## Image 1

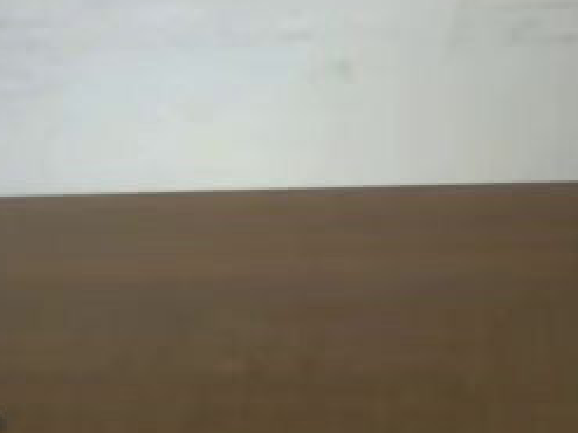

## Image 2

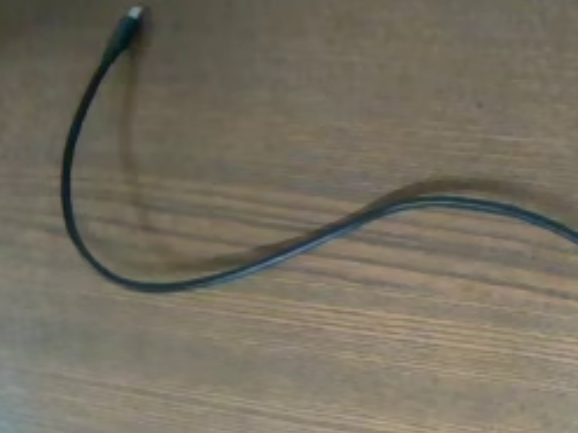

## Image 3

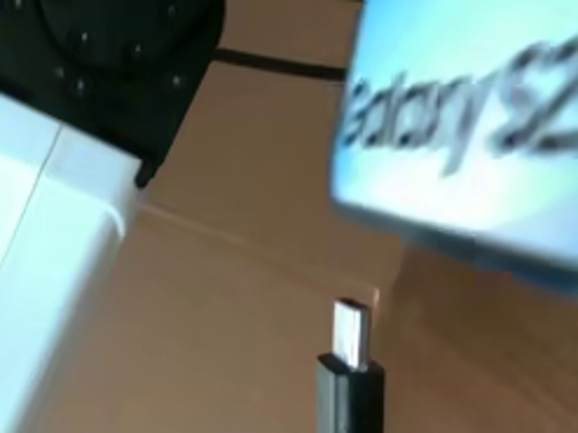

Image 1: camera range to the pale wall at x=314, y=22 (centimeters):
59
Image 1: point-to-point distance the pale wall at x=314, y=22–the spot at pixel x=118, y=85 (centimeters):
17
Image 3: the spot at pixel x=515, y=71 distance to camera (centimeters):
6
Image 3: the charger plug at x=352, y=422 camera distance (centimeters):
9
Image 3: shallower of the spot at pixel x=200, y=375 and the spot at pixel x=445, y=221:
spot at pixel x=445, y=221
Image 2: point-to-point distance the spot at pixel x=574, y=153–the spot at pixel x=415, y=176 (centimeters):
7
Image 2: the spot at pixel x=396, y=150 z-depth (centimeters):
36
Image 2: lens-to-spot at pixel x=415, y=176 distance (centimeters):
35
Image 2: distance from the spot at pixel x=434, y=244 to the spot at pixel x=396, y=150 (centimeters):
5
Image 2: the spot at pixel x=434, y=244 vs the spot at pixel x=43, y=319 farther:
spot at pixel x=43, y=319
